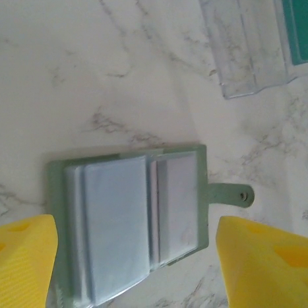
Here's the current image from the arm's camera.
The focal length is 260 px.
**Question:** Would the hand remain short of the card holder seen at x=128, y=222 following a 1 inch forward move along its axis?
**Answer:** Yes

